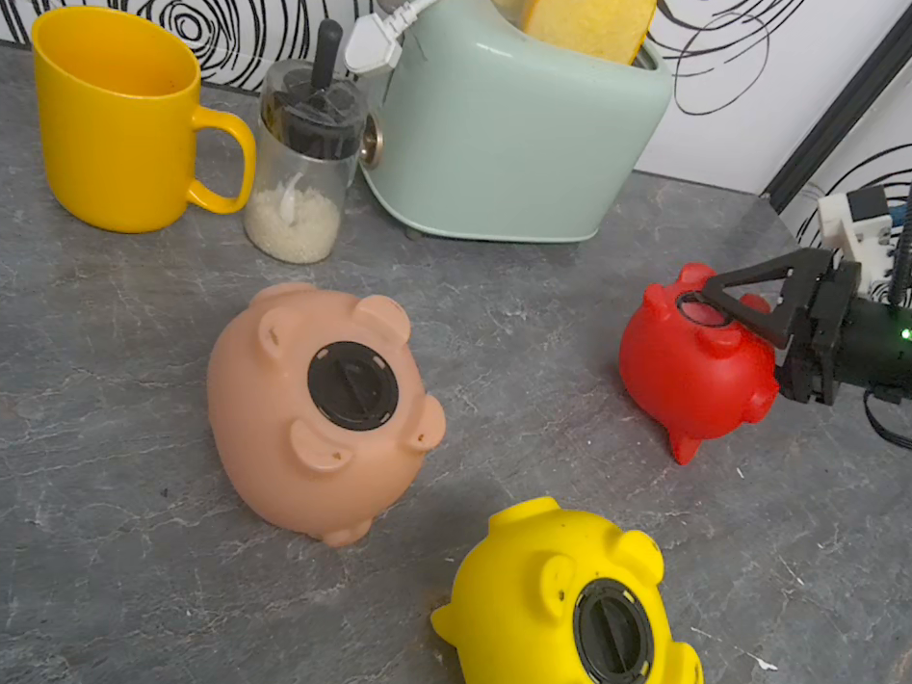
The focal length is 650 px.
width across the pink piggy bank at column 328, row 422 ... 10.9 cm
